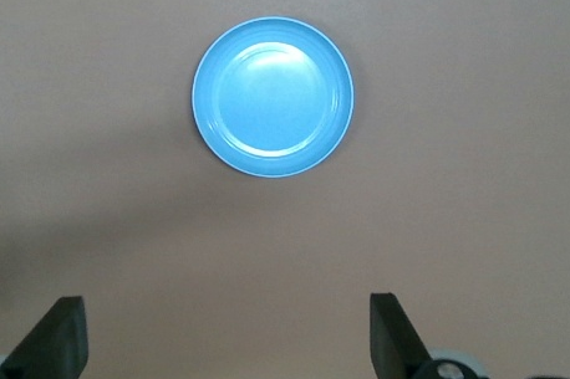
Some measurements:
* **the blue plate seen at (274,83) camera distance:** 0.60 m
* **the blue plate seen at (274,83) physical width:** 0.20 m
